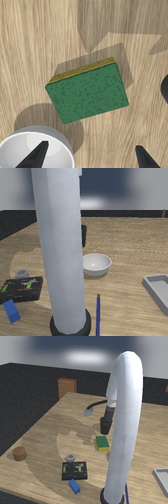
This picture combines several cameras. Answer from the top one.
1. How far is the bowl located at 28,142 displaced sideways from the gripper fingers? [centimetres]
left 10.8 centimetres
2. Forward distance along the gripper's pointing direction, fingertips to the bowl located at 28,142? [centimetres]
9.0 centimetres
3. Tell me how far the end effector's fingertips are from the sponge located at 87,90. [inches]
2.7 inches
